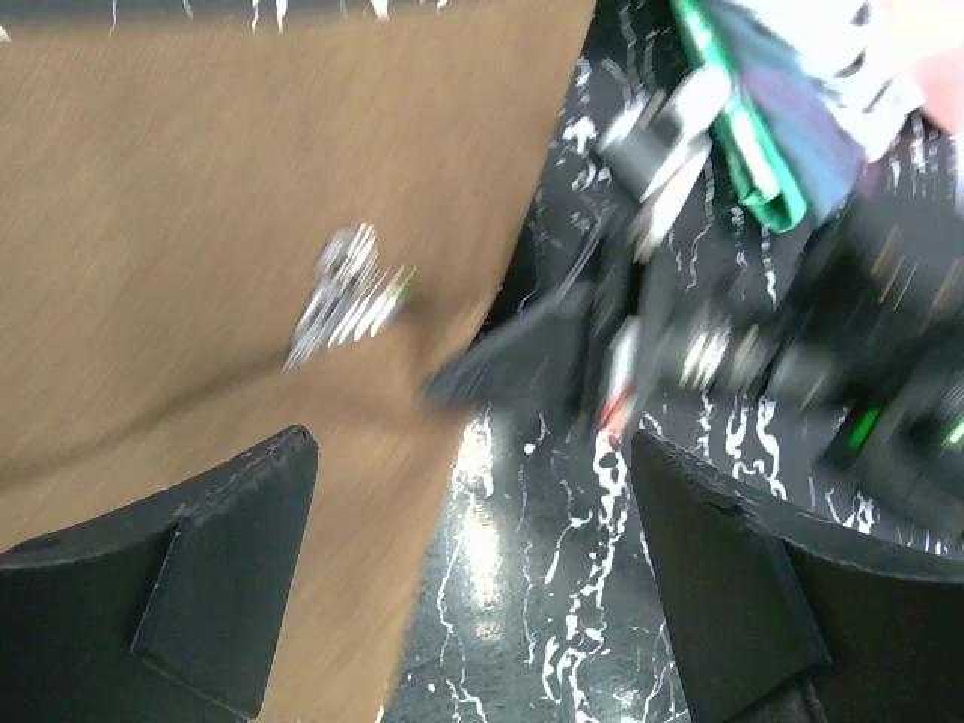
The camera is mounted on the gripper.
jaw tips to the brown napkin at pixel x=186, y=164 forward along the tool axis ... 13.6 centimetres
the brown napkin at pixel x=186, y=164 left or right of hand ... Left
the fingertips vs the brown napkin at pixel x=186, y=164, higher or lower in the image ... Lower
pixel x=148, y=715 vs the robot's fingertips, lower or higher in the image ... Lower
